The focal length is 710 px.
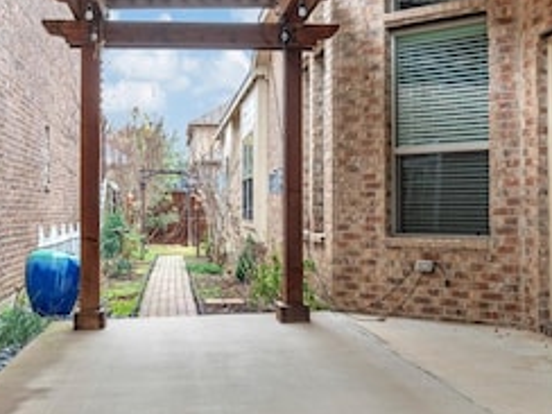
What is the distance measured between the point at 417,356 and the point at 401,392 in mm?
977

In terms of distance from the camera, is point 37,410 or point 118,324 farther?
point 118,324

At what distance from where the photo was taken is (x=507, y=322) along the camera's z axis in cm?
573

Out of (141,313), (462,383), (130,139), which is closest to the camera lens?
(462,383)

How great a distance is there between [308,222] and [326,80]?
161 centimetres

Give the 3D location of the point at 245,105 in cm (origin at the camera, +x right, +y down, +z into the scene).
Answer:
(-59, -183, 1300)

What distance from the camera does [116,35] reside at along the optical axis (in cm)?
592

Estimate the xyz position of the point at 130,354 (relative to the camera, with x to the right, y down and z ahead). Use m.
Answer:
(-0.97, 0.97, 4.61)

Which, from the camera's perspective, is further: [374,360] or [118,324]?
[118,324]

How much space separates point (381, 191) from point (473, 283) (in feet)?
3.72

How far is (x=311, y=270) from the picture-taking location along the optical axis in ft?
24.3

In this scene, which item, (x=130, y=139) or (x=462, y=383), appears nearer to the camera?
(x=462, y=383)

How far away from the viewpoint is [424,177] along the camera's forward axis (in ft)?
20.8

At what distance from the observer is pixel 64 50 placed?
12.0 m

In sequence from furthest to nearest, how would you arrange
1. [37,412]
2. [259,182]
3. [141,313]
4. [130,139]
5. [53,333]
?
1. [130,139]
2. [259,182]
3. [141,313]
4. [53,333]
5. [37,412]

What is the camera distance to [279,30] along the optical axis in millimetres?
6004

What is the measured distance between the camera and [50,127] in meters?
10.8

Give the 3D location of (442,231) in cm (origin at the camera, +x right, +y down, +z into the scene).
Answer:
(140, 22, 620)

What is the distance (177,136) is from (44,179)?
17.8m

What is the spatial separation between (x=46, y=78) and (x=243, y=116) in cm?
416

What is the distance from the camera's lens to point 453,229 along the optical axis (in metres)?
6.15

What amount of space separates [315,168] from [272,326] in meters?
2.42

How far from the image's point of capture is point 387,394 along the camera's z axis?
3.60m
